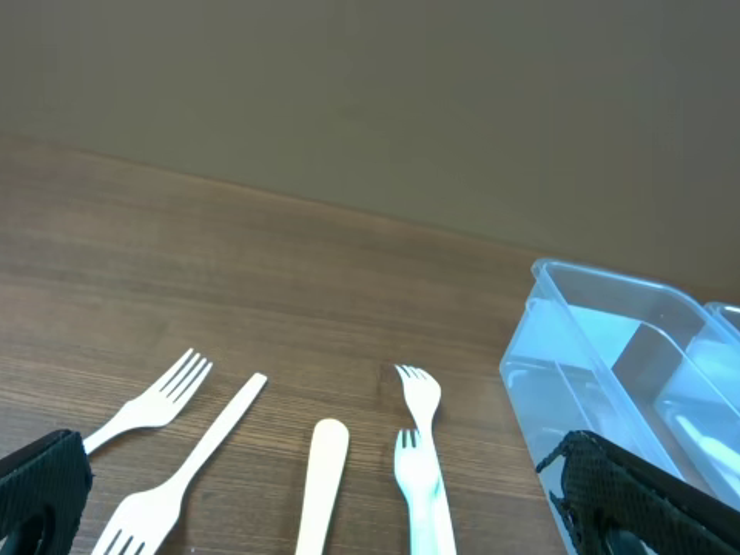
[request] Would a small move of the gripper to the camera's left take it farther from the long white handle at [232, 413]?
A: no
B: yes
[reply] A
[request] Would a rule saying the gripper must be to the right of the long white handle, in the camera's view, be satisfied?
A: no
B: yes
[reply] B
